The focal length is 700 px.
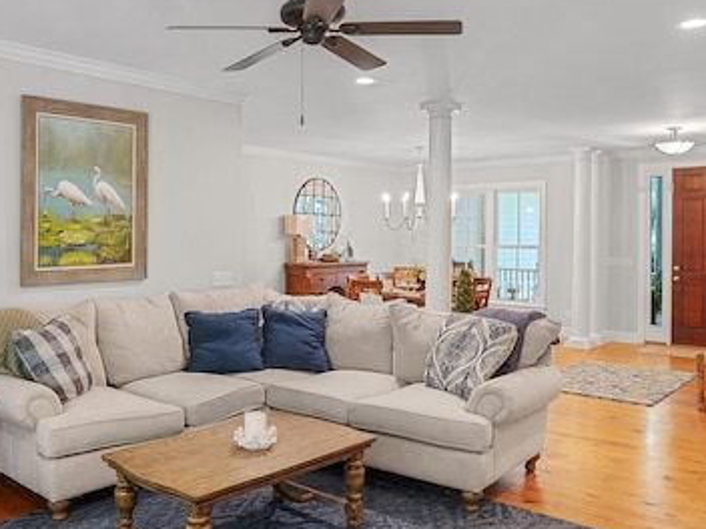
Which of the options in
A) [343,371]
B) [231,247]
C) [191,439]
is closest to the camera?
[191,439]

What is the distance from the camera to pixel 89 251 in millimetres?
4563

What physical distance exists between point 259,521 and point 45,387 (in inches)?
50.8

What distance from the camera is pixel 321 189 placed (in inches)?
387

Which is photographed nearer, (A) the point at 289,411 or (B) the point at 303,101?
(A) the point at 289,411

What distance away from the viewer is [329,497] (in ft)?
11.1

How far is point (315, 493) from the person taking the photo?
3488 millimetres

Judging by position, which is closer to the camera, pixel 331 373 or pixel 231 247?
pixel 331 373

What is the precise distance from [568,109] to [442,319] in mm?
2858

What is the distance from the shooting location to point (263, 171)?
8.95m

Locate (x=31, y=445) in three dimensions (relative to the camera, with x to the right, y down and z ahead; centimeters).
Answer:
(-161, 91, 335)

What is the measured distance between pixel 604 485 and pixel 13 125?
4.06 meters

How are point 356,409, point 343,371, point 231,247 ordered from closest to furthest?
point 356,409, point 343,371, point 231,247

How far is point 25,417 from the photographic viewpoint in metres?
3.29

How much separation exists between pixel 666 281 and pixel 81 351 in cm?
788

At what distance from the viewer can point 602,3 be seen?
12.0 feet

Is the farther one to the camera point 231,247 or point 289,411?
point 231,247

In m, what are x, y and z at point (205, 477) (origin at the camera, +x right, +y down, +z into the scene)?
(-0.58, 0.84, 2.71)

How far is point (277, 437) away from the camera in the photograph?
10.7 ft

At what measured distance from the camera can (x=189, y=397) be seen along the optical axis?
3.88 meters

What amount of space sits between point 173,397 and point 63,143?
1.82 metres

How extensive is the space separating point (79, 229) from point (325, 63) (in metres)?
1.96

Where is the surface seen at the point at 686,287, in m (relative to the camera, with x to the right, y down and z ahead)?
(4.15, 0.30, 9.37)
